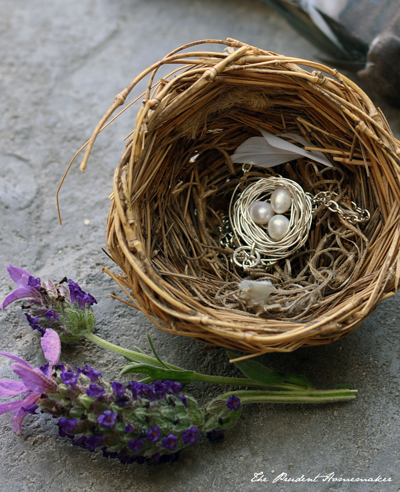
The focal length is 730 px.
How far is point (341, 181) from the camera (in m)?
0.217
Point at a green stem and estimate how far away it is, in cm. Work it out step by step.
Position in the image: (186, 375)
Edges: (84, 335), (305, 391)
Size in the image = sqrt((305 - 84)^2 + (391 - 335)^2) = 228 px
Real size ≈ 6.2 cm
Distance from the camera = focal length * real size / size in the image = 730 * 6.2 / 228 = 19.9 cm
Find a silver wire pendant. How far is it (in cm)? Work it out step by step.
Position in the image: (269, 220)
Edges: (241, 265), (294, 181)
Size in the image = sqrt((294 - 241)^2 + (265 - 181)^2) = 99 px
Real size ≈ 3.1 cm
Distance from the camera = focal length * real size / size in the image = 730 * 3.1 / 99 = 22.9 cm
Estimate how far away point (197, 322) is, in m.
0.182
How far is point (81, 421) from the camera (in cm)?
18.2
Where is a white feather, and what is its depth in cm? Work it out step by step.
Position in the image: (275, 151)
Edges: (235, 150), (323, 154)
Size in the image = sqrt((323 - 235)^2 + (154 - 150)^2) = 88 px
Real size ≈ 2.7 cm
Distance from the camera = focal length * real size / size in the image = 730 * 2.7 / 88 = 22.4 cm
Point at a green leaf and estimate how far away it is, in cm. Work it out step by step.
Position in the image: (159, 372)
Edges: (122, 367), (192, 378)
Size in the image = sqrt((192 - 122)^2 + (378 - 367)^2) = 71 px
Real size ≈ 1.9 cm
Distance from the camera = focal length * real size / size in the image = 730 * 1.9 / 71 = 19.5 cm
